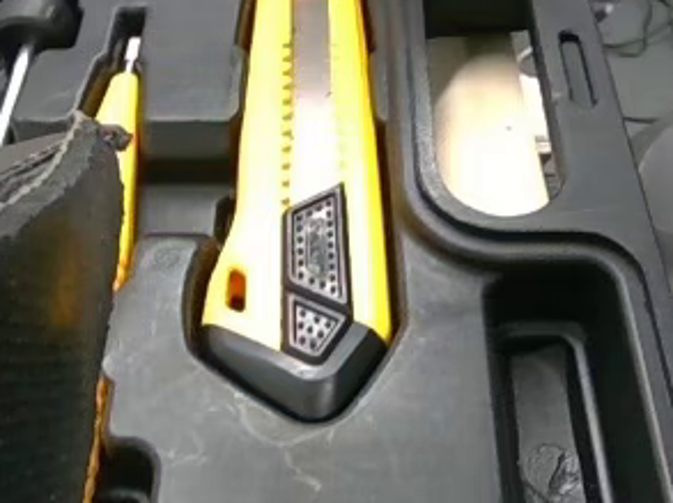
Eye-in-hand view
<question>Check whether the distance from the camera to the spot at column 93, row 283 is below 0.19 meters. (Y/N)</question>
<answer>Y.</answer>
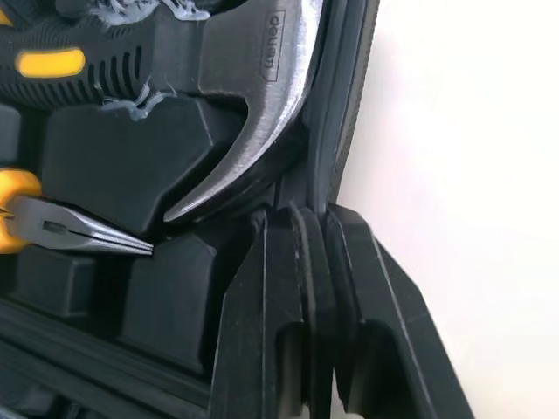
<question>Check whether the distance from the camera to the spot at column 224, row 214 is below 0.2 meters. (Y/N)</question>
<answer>Y.</answer>
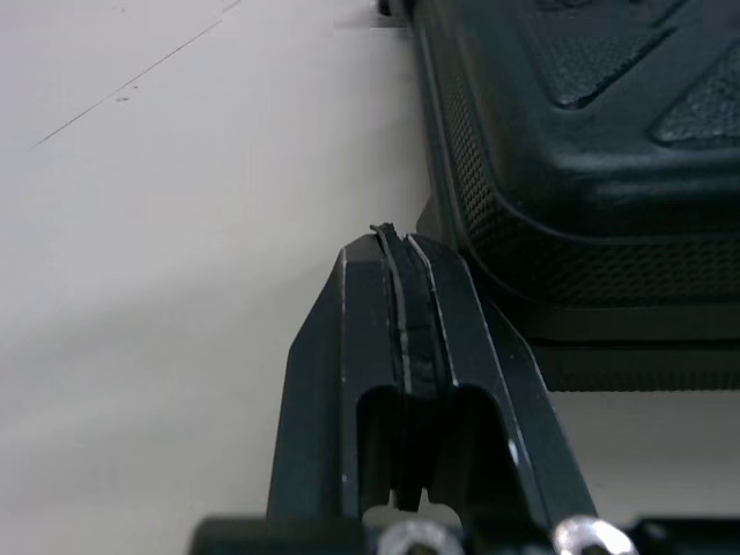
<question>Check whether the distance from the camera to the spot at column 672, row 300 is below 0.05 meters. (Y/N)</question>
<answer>N.</answer>
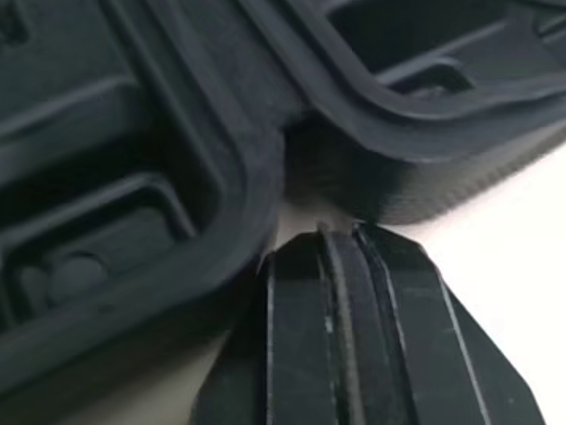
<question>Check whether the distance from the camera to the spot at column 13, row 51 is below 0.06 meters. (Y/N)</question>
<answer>N.</answer>
